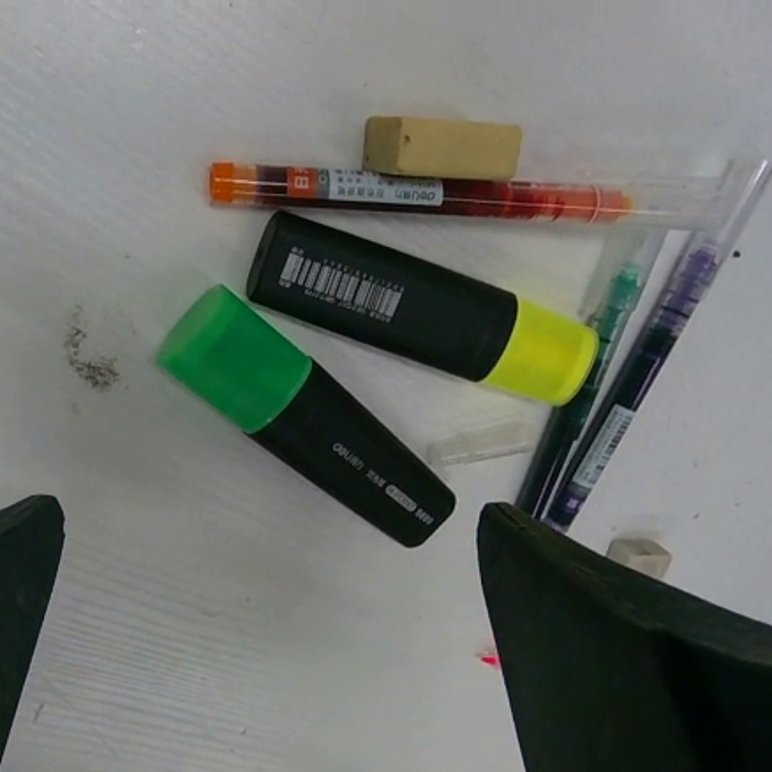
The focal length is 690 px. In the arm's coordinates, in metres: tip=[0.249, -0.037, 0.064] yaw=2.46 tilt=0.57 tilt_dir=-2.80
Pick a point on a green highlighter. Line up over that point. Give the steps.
Green highlighter: pixel (305, 416)
Where the gripper would land: (214, 426)
Error right in the image ≈ 0.021 m
Error up in the image ≈ 0.006 m
Image right, in the arm's axes = (cos(yaw), sin(yaw)) = (cos(2.46), sin(2.46)) = (-0.777, 0.630)
Image up, in the arm's axes = (-sin(yaw), cos(yaw)) = (-0.630, -0.777)
Move = error right × image right + error up × image up = 0.021 × (-0.777, 0.630) + 0.006 × (-0.630, -0.777) = (-0.020, 0.009) m
Target = tip + move = (0.249, -0.037) + (-0.020, 0.009) = (0.229, -0.028) m
Length of the move = √((-0.020)² + 0.009²) = 0.022 m
Lined up to begin with (within 0.02 m)? 0.022 ≥ 0.02, so no
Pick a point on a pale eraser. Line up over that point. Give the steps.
Pale eraser: pixel (441, 148)
Where the gripper would land: (214, 426)
Error right in the image ≈ 0.051 m
Error up in the image ≈ 0.072 m
Image right, in the arm's axes = (cos(yaw), sin(yaw)) = (cos(2.46), sin(2.46)) = (-0.777, 0.630)
Image up, in the arm's axes = (-sin(yaw), cos(yaw)) = (-0.630, -0.777)
Move = error right × image right + error up × image up = 0.051 × (-0.777, 0.630) + 0.072 × (-0.630, -0.777) = (-0.085, -0.024) m
Target = tip + move = (0.249, -0.037) + (-0.085, -0.024) = (0.164, -0.061) m
Length of the move = √((-0.085)² + (-0.024)²) = 0.088 m
Lined up to begin with (within 0.02 m)? 0.088 ≥ 0.02, so no
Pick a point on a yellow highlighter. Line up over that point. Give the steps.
Yellow highlighter: pixel (422, 319)
Where the gripper would land: (214, 426)
Error right in the image ≈ 0.054 m
Error up in the image ≈ 0.029 m
Image right, in the arm's axes = (cos(yaw), sin(yaw)) = (cos(2.46), sin(2.46)) = (-0.777, 0.630)
Image up, in the arm's axes = (-sin(yaw), cos(yaw)) = (-0.630, -0.777)
Move = error right × image right + error up × image up = 0.054 × (-0.777, 0.630) + 0.029 × (-0.630, -0.777) = (-0.060, 0.011) m
Target = tip + move = (0.249, -0.037) + (-0.060, 0.011) = (0.189, -0.026) m
Length of the move = √((-0.060)² + 0.011²) = 0.061 m
Lined up to begin with (within 0.02 m)? 0.061 ≥ 0.02, so no
